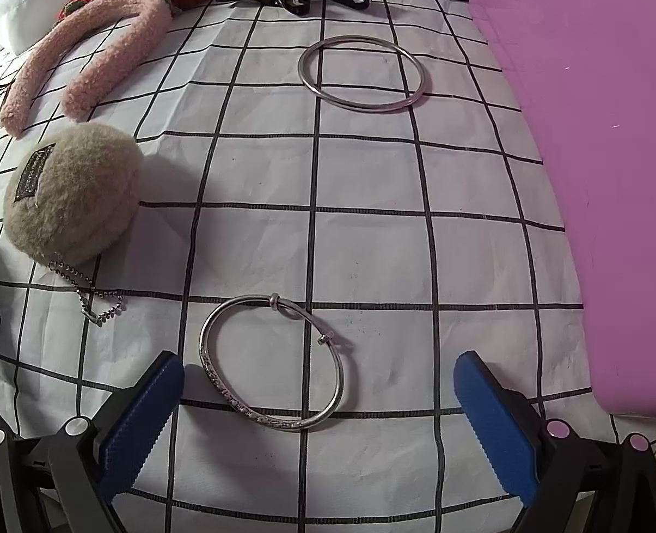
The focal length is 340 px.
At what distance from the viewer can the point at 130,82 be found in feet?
0.516

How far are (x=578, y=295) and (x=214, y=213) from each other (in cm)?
15.9

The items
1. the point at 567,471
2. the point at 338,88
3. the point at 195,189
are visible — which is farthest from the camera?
the point at 338,88

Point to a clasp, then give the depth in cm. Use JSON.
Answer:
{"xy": [271, 362], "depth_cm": 10.8}

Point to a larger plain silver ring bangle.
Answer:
(362, 73)

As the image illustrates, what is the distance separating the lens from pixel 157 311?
4.40 inches

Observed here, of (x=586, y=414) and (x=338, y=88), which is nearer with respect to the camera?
(x=586, y=414)

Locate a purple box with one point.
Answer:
[617,144]

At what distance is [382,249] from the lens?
124 mm

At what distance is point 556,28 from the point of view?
0.094 metres

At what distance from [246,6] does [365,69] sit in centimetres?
11.6

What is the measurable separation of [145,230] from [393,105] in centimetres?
12.6

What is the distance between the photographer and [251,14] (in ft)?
0.596

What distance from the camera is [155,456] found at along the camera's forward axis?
0.092m

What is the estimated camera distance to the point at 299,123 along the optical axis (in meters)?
0.144

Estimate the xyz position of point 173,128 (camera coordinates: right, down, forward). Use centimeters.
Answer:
(-7.4, -6.7, 14.0)

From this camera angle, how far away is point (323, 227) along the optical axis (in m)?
0.126

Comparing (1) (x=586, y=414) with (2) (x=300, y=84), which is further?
(2) (x=300, y=84)

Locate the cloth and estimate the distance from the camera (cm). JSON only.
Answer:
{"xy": [318, 202], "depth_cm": 13.0}

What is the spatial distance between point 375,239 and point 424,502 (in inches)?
3.81

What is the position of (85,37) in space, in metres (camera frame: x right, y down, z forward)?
(-0.217, -0.209, 0.189)
